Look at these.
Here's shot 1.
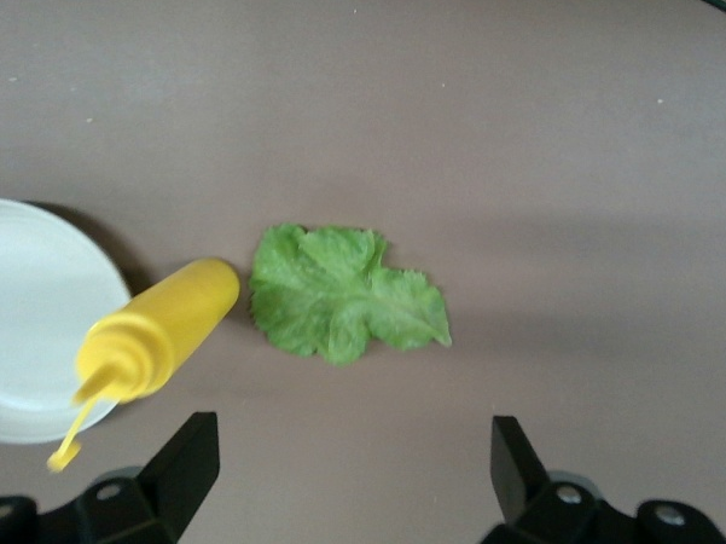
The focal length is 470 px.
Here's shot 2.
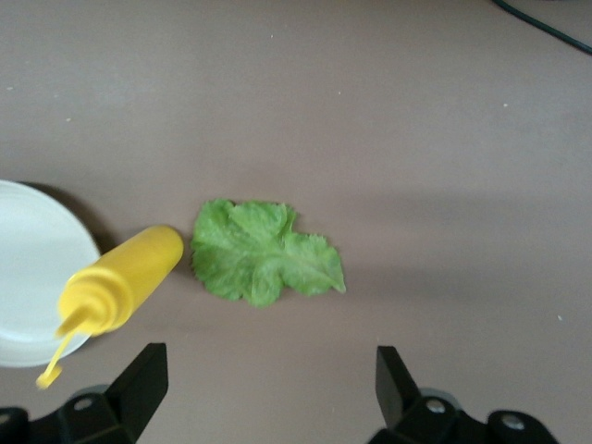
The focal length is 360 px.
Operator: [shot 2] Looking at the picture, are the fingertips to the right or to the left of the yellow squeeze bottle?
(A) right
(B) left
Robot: A
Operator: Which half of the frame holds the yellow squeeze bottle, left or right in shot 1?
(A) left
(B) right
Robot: A
